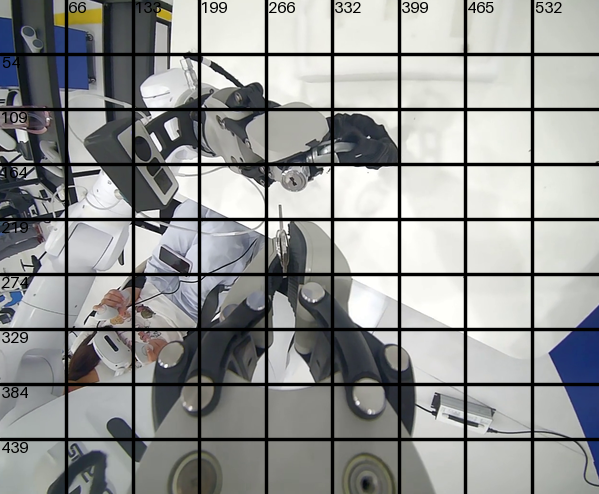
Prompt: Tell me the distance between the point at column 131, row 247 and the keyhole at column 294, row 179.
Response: 269.7 centimeters

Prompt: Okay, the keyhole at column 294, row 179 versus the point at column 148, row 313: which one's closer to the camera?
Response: the keyhole at column 294, row 179

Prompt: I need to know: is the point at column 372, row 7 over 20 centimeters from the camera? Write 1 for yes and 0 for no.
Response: 1

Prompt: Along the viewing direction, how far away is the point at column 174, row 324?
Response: 85.3 centimeters

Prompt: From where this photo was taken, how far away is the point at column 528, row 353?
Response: 41.6 centimeters

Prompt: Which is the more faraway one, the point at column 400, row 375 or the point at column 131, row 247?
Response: the point at column 131, row 247

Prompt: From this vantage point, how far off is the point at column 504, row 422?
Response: 111.4 centimeters

